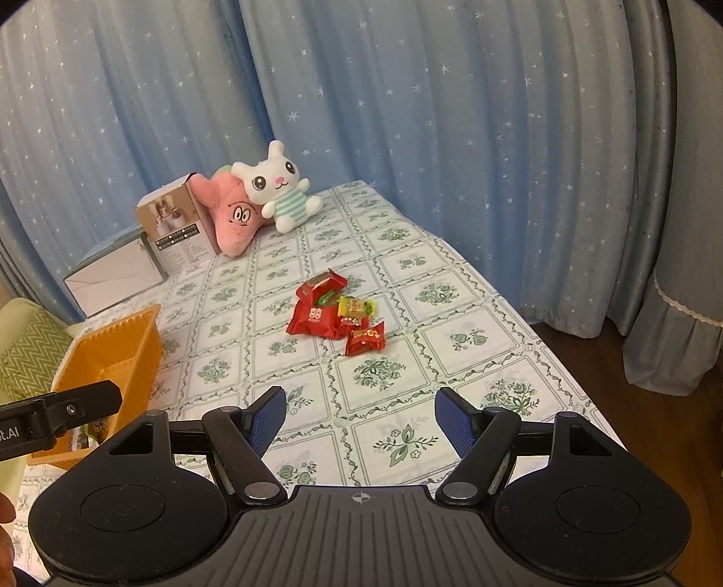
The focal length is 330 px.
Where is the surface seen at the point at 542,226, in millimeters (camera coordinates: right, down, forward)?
(616, -294, 1007)

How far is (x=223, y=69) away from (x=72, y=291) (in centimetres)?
66.0

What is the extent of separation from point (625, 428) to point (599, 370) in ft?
0.90

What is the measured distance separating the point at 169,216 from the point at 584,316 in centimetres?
139.3

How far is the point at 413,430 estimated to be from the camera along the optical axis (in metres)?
0.29

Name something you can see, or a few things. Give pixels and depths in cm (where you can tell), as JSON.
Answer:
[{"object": "orange tray", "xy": [113, 352], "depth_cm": 47.3}, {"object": "green cushion", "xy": [27, 352]}]

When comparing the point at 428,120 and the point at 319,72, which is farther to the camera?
the point at 428,120

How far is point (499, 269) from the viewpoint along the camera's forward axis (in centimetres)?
109.5

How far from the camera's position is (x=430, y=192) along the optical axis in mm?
934

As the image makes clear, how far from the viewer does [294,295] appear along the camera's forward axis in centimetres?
50.2

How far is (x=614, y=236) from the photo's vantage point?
2.841ft

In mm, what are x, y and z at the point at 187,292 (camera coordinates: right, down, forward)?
(-342, -39, 606)

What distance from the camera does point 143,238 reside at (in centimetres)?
62.1

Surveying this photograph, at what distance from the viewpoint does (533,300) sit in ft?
4.00

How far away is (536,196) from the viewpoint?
937 millimetres

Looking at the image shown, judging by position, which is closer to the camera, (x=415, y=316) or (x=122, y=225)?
(x=415, y=316)

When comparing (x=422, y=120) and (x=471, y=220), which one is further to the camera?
(x=471, y=220)

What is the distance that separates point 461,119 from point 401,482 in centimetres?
86.3
